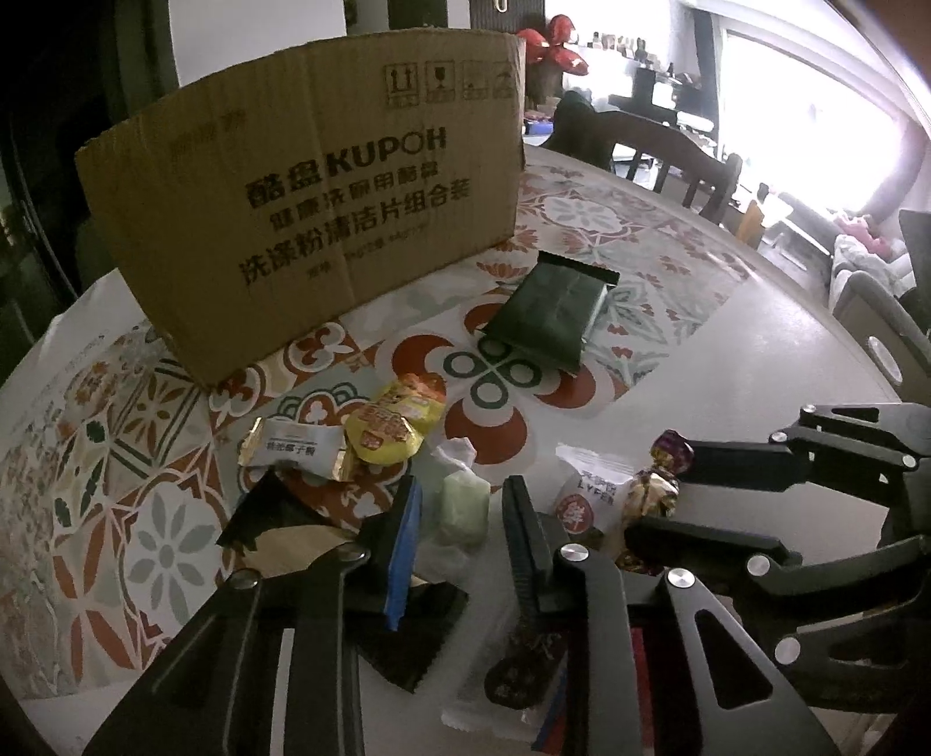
Depth to the cardboard box, please.
Options: 72 mm | 42 mm | 123 mm
123 mm
How long is the yellow snack pouch physically?
Options: 66 mm | 100 mm | 44 mm
44 mm
What depth does the camera see the yellow snack pouch at?
Options: 228 mm | 127 mm
127 mm
What depth would a depth sensor at the camera report for the dark green packet located at (547, 318)?
Options: 261 mm | 113 mm | 171 mm | 74 mm
171 mm
